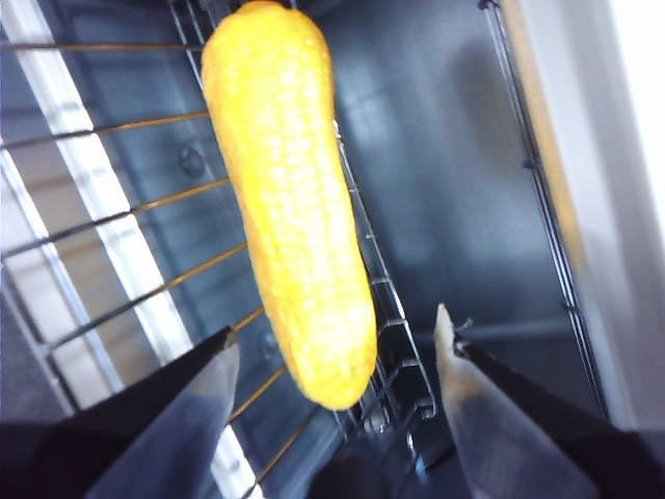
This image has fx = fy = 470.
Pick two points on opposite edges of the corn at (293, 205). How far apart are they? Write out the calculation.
Actual size ~ 3.1 cm
Endpoints: (242, 214), (348, 196)
Size in pixels = sqrt((348 - 242)**2 + (214 - 196)**2) = 108 px
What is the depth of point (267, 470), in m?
0.190
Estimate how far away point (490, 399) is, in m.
0.081
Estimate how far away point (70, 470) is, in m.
0.054
